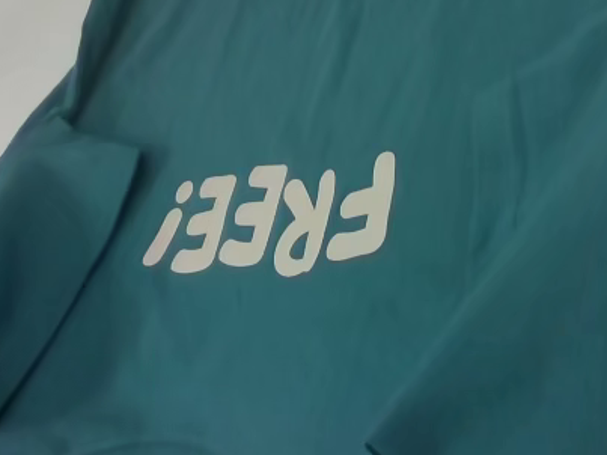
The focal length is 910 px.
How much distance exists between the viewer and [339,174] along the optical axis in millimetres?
417

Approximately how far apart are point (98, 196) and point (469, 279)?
0.252 metres

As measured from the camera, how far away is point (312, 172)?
431 millimetres

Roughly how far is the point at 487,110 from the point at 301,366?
0.425 ft

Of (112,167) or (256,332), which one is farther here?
(112,167)

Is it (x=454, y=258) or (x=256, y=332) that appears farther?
(x=256, y=332)

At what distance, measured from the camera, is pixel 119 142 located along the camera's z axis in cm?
58.1

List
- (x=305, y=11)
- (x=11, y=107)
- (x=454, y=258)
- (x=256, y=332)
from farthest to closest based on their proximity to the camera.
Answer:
(x=11, y=107)
(x=305, y=11)
(x=256, y=332)
(x=454, y=258)

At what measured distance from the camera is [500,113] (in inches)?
14.03

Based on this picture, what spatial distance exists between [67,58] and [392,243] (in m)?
0.438

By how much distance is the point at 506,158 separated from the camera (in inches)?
13.64

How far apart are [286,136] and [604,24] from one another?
0.176 meters

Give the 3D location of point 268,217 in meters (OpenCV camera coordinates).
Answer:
(-0.017, -0.005, 0.441)

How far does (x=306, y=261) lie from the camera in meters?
0.408

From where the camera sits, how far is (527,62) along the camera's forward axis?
0.357 metres

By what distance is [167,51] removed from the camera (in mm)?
591

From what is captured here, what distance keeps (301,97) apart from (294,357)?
0.144m

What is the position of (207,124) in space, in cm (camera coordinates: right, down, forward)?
(-5.4, -5.8, 52.0)

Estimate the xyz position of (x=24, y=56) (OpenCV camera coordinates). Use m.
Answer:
(-0.235, -0.145, 0.801)

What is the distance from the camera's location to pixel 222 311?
433mm

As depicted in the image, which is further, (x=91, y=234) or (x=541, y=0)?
(x=91, y=234)

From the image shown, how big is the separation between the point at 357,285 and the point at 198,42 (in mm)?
249

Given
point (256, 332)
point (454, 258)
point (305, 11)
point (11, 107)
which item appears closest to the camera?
point (454, 258)
